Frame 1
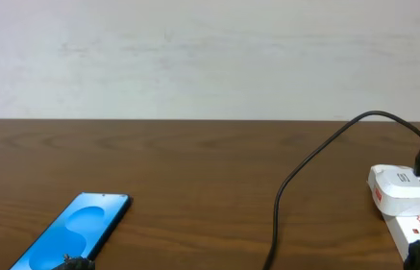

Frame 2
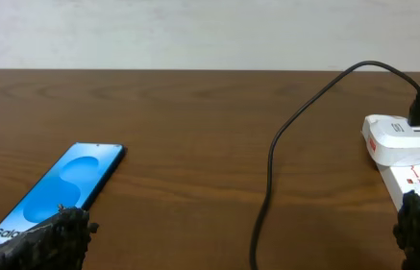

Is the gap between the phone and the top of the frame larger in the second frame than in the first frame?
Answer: no
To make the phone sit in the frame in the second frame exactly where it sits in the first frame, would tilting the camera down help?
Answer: no
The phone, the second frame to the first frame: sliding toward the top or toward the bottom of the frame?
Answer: toward the bottom
